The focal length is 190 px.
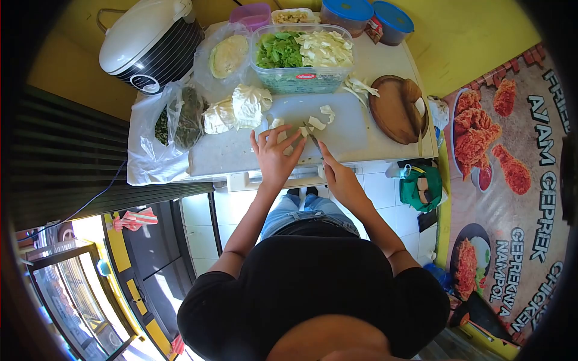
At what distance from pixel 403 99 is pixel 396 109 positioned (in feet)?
0.13

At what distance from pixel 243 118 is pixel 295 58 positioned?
0.563 ft

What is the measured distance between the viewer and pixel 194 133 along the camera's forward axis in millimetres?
375

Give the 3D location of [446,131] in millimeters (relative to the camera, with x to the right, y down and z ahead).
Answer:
(1359, -412, 1176)

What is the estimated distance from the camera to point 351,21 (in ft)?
1.15

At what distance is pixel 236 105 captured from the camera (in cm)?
35.1

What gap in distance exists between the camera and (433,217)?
134.6 centimetres

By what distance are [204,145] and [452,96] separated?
5.654ft

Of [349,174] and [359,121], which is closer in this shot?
[349,174]

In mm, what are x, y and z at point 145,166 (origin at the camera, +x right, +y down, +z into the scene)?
(-409, -33, 395)

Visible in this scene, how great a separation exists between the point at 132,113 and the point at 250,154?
43.2 centimetres

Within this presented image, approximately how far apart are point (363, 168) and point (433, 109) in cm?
75.8

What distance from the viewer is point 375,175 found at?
4.550 ft

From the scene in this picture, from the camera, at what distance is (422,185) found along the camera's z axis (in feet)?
3.70

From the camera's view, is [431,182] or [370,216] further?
[431,182]

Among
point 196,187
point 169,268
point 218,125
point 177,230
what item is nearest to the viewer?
point 218,125

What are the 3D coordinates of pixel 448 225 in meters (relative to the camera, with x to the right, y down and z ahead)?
(1.444, 0.444, 1.217)

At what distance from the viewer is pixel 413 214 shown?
4.386ft

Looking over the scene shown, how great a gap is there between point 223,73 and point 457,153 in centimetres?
166.8

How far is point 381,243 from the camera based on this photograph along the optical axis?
0.34 meters

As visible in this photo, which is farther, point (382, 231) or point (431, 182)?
point (431, 182)

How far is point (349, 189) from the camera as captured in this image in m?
0.34

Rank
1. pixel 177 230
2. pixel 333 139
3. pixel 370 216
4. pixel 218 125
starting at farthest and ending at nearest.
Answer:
pixel 177 230 → pixel 333 139 → pixel 218 125 → pixel 370 216
